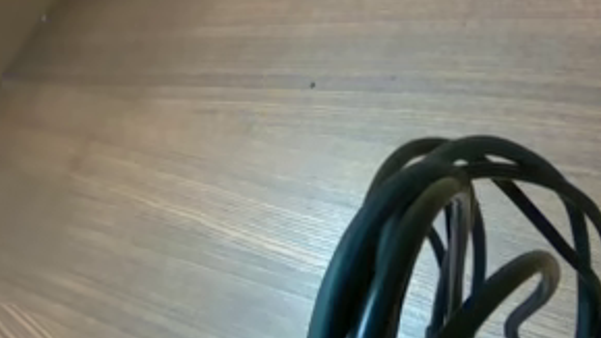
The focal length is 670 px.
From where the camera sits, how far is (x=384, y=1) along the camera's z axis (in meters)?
0.55

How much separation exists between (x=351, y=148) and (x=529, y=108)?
4.88 inches

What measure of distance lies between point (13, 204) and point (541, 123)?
516mm

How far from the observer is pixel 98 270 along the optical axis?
1.812ft

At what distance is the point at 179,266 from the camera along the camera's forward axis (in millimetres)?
503

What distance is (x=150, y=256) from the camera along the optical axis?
52.7 cm

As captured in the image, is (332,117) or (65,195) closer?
(332,117)

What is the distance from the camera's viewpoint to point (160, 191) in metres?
0.56

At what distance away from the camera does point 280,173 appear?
0.50 meters

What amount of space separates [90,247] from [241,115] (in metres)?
0.17

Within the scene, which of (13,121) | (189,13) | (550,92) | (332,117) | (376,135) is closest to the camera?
(550,92)

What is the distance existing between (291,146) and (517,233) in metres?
0.20

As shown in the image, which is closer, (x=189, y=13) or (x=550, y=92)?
(x=550, y=92)

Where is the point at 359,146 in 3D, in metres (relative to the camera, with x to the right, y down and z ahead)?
(0.042, -0.015, 0.472)

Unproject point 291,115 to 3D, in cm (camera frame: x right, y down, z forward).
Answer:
(-0.6, -4.0, 52.8)

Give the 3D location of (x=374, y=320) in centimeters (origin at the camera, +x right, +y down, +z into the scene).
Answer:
(0.9, 1.9, 8.1)

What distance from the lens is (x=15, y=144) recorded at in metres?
0.75

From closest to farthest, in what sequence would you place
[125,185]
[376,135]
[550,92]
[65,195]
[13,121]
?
1. [550,92]
2. [376,135]
3. [125,185]
4. [65,195]
5. [13,121]

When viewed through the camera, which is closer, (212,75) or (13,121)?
(212,75)

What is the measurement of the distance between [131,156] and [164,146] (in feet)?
0.13

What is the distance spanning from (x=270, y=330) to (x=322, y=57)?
0.23 metres

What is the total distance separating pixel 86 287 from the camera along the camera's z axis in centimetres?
54.9

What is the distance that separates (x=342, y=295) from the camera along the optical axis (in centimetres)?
8.5
